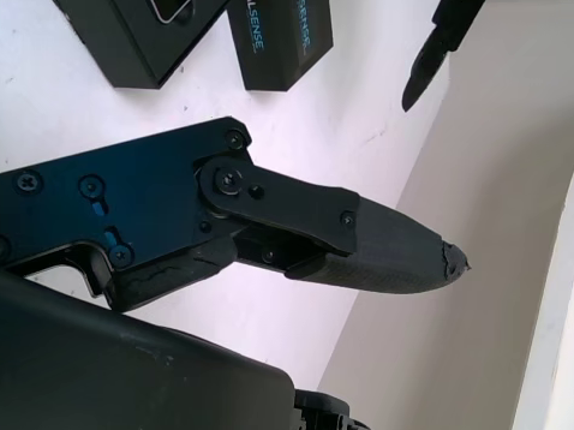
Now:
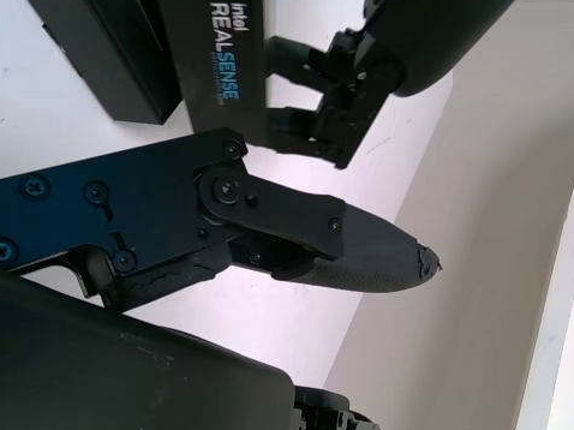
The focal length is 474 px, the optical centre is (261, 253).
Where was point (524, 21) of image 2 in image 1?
[520, 19]
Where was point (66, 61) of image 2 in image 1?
[70, 28]
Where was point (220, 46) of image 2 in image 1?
moved
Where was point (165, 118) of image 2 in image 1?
[162, 82]
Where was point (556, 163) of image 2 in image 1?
[554, 158]
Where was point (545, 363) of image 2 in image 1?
[544, 351]
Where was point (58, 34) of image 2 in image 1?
[63, 1]
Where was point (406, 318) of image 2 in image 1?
[406, 310]
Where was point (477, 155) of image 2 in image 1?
[475, 150]
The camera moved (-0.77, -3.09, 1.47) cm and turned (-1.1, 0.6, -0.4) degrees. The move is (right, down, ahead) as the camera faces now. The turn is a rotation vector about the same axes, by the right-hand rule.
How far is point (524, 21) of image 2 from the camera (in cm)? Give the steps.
In image 1: (520, 19)
Lens distortion: small
With the camera's turn undone = (520, 19) rotated by (1.1, -0.6, 0.4) degrees = (518, 11)
Shift in y = 11 - 21 = -10 px
Pixels from centre = 11 - 253 = -242 px
Depth = (focal length · move down - pixels from centre · move ahead) / shift = (474 · (-3.09) - (-242) · 1.47) / (-10) = (-1464.66 - (-355.74)) / (-10) = -1108.92 / (-10) = 110.9 cm
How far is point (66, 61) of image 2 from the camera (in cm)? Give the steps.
In image 1: (70, 28)
Lens distortion: small
With the camera's turn undone = (70, 28) rotated by (1.1, -0.6, 0.4) degrees = (64, 14)
Shift in y = 14 - 61 = -47 px
Pixels from centre = 14 - 253 = -239 px
Depth = (focal length · move down - pixels from centre · move ahead) / shift = (474 · (-3.09) - (-239) · 1.47) / (-47) = (-1464.66 - (-351.33)) / (-47) = -1113.33 / (-47) = 23.7 cm
